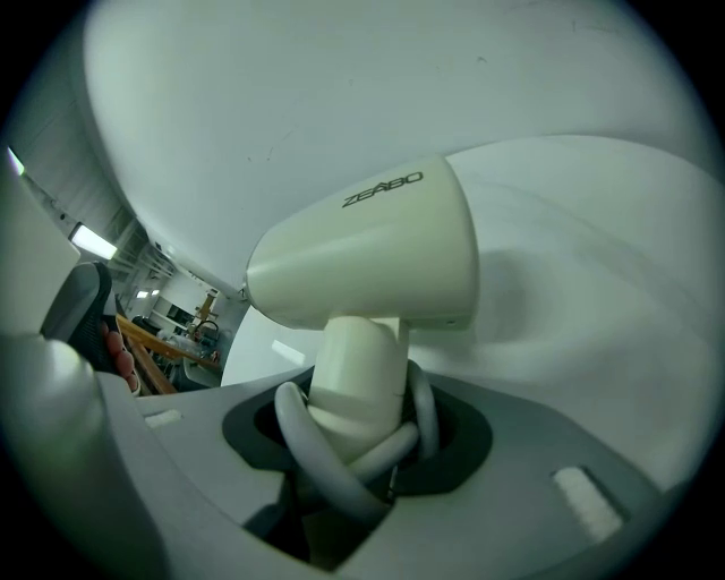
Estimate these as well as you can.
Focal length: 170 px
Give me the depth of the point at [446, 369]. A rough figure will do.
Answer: approximately 10 cm
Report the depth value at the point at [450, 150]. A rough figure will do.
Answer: approximately 20 cm
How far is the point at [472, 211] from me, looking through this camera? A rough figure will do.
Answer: approximately 14 cm
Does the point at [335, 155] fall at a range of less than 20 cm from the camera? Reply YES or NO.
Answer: NO
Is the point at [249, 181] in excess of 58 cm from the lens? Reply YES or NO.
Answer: NO
